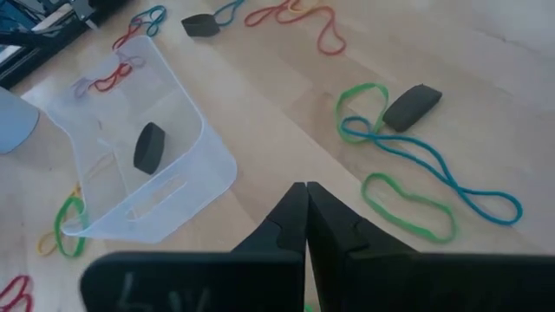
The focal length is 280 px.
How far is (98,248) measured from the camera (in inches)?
11.59

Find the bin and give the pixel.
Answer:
(148, 174)

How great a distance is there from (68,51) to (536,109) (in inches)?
28.02

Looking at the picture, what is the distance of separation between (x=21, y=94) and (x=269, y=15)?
0.49 meters

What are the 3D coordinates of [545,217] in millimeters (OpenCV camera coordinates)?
(181, 42, 187)

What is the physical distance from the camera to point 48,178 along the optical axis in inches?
14.88

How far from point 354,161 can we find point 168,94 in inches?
10.41

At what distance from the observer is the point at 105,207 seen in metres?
0.32

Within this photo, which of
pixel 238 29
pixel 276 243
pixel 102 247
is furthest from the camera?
pixel 238 29

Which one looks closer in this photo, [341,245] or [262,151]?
[341,245]

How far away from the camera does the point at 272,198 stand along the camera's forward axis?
0.847ft

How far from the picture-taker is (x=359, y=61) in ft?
0.99

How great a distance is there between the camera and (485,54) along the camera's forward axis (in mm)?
258

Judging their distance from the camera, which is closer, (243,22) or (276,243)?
(276,243)

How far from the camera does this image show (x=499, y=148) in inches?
8.52

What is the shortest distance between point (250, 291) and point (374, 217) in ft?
0.68

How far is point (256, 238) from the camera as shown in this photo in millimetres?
65

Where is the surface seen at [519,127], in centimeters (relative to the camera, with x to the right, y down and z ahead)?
(19.1, -2.1, 21.9)
